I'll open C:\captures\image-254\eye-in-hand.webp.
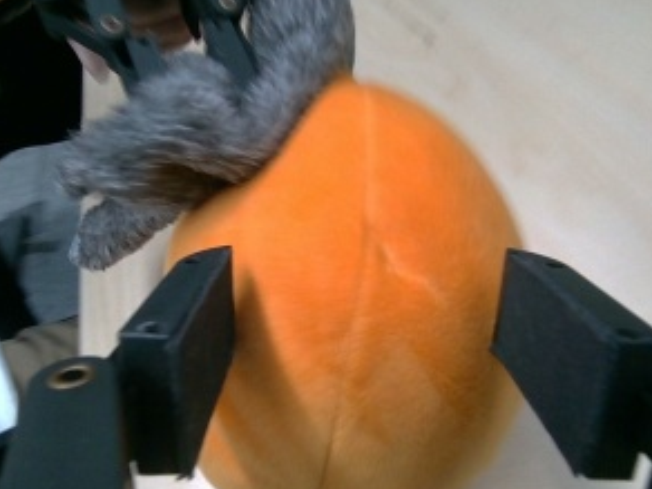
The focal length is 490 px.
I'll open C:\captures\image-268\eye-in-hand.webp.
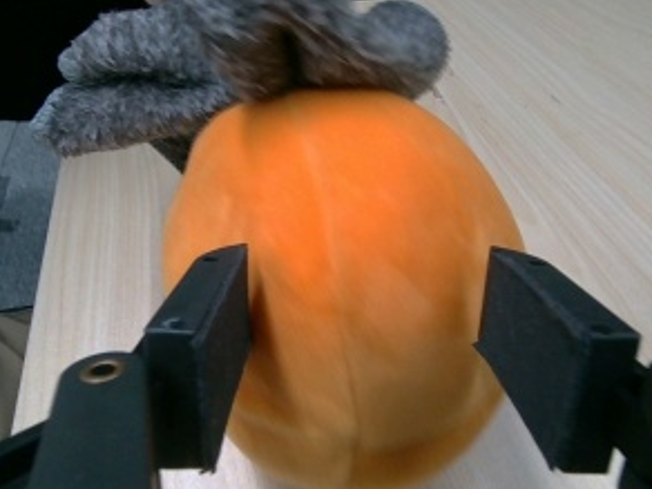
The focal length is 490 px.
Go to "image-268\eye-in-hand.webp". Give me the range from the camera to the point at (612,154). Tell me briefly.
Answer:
Approximately 0.309 m.
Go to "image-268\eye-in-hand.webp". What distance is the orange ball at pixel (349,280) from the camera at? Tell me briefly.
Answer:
0.092 m.
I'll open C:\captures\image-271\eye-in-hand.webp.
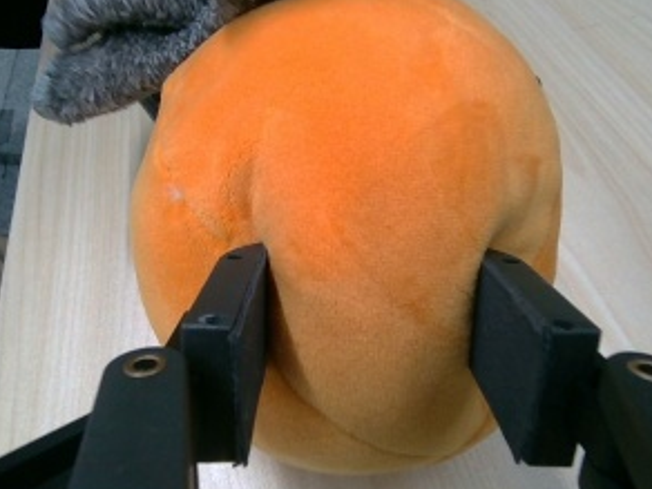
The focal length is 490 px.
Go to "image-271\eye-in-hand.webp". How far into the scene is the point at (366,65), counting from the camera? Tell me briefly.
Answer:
Estimated at 0.091 m.
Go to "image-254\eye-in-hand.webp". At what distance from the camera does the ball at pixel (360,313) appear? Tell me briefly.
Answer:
Roughly 0.112 m from the viewpoint.
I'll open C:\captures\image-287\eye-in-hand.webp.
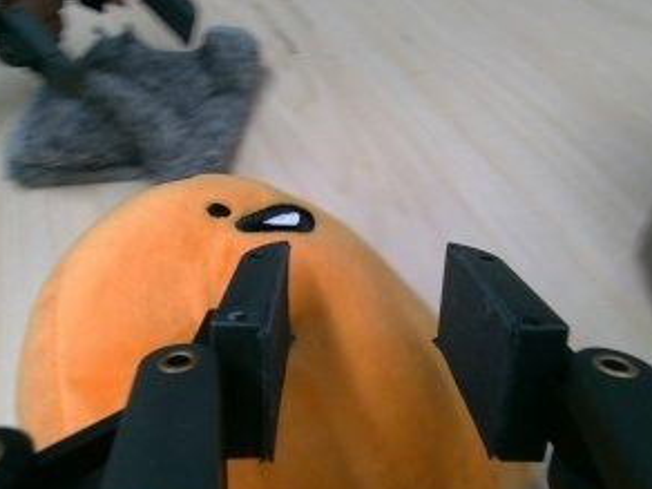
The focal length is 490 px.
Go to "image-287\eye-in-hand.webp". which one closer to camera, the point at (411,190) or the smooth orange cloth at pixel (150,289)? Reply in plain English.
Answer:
The smooth orange cloth at pixel (150,289), by the look of it.
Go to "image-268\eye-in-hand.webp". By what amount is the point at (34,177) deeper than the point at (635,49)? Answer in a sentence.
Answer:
The gap is 0.941 m.
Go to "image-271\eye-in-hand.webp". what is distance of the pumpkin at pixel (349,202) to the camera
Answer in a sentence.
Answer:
The camera is 0.086 m from the pumpkin at pixel (349,202).
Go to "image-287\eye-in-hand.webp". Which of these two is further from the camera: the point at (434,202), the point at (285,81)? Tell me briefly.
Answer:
the point at (285,81)
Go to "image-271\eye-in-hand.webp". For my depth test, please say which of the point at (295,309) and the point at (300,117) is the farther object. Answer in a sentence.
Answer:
I think the point at (300,117).
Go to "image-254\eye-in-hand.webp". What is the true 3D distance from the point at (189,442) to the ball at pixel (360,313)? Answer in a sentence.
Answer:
It comes to 0.052 m.
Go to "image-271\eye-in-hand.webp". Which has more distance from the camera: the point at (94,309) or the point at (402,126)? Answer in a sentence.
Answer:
The point at (94,309) is farther.
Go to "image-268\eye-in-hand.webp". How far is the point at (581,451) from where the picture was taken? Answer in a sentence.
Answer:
That's 0.075 m.
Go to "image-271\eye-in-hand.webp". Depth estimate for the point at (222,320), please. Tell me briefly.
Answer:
Roughly 0.070 m.
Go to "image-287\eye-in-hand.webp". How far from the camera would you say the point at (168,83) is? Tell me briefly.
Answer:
0.304 m.
